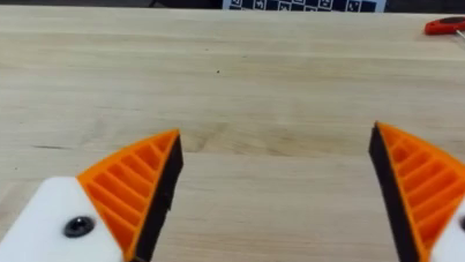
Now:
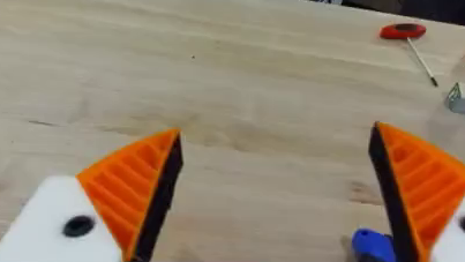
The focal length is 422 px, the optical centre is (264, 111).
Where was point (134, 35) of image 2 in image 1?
[154, 59]
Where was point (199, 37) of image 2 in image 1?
[223, 54]
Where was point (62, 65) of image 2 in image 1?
[77, 92]
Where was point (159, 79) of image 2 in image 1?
[181, 94]
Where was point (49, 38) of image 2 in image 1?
[65, 70]
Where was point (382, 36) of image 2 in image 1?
[427, 32]
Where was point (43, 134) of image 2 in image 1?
[51, 158]
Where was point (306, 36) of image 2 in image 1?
[340, 41]
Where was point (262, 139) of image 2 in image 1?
[303, 142]
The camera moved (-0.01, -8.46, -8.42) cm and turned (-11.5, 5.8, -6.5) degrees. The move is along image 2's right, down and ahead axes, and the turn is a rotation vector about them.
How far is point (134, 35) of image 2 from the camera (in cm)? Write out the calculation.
Same point in image 1: (154, 59)
Lens distortion: small
With the camera's turn undone = (154, 59) rotated by (11.5, -5.8, 6.5) degrees = (112, -50)
Disparity in y = -50 − 35 = -85 px
Pixels from centre = -50 − 111 = -161 px
Depth = (focal length × move down − pixels from centre × move ahead) / disparity = (422 × (-8.46) − (-161) × (-8.42)) / (-85) = (-3570.12 − 1355.62) / (-85) = -4925.74 / (-85) = 57.9 cm
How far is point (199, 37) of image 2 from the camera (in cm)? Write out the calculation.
Same point in image 1: (223, 54)
Lens distortion: small
With the camera's turn undone = (223, 54) rotated by (11.5, -5.8, 6.5) degrees = (188, -45)
Disparity in y = -45 − 37 = -82 px
Pixels from centre = -45 − 111 = -156 px
Depth = (focal length × move down − pixels from centre × move ahead) / disparity = (422 × (-8.46) − (-156) × (-8.42)) / (-82) = (-3570.12 − 1313.52) / (-82) = -4883.64 / (-82) = 59.6 cm
